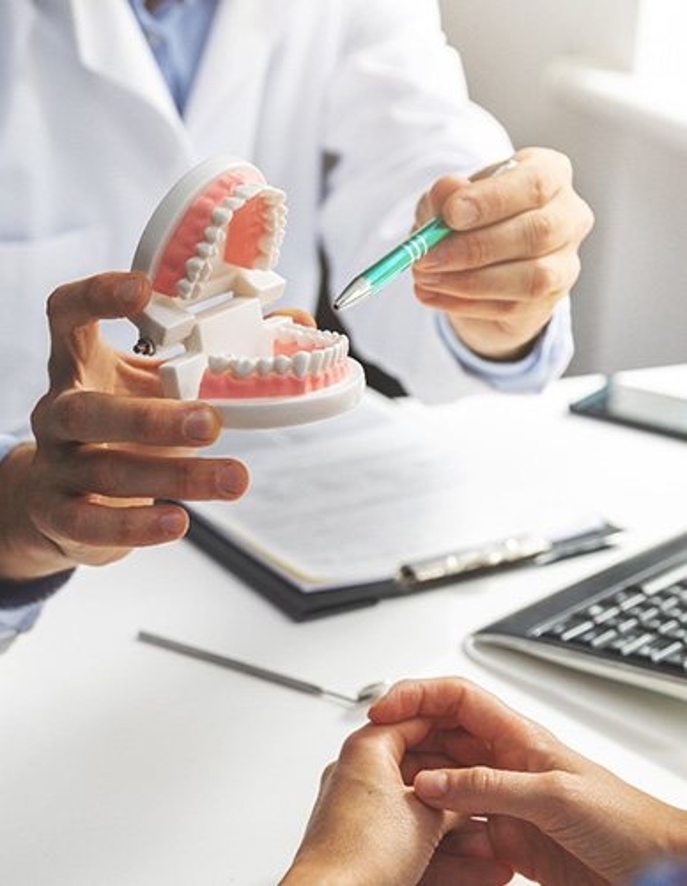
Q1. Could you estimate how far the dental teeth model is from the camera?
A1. ~36 in.

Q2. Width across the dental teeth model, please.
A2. ~3 in.

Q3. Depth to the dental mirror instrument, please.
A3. ~41 in.

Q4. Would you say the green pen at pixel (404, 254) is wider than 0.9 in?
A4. Nope.

